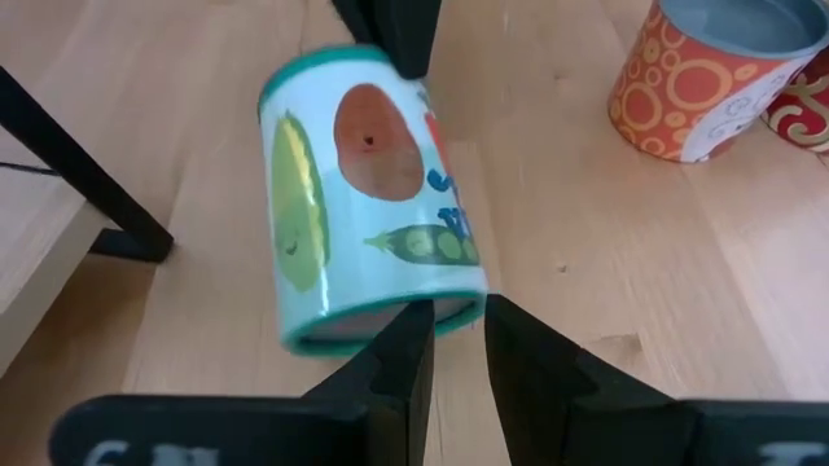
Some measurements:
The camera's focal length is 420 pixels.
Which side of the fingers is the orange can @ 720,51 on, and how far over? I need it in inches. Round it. Estimate: 4 inches to the right.
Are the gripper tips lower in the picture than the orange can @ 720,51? Yes.
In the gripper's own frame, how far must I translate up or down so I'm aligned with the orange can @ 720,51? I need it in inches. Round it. Move the gripper 3 inches up.
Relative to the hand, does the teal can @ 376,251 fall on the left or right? Hmm, left.
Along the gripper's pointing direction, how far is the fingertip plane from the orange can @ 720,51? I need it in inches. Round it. Roughly 3 inches.
